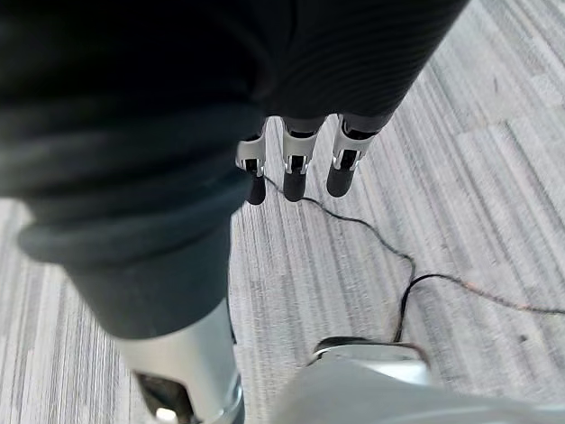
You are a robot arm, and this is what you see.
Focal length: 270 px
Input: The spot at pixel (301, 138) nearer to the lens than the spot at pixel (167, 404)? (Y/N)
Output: N.
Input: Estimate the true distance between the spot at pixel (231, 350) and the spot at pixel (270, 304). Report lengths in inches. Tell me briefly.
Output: That's roughly 19.4 inches.
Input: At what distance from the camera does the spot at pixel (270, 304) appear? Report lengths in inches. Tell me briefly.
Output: 21.4 inches or so.
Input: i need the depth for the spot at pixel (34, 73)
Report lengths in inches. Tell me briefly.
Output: 1.7 inches from the camera.
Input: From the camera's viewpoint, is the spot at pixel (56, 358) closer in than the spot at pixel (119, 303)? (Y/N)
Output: N.
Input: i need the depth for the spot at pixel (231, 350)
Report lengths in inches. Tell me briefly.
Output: Roughly 2.9 inches from the viewpoint.
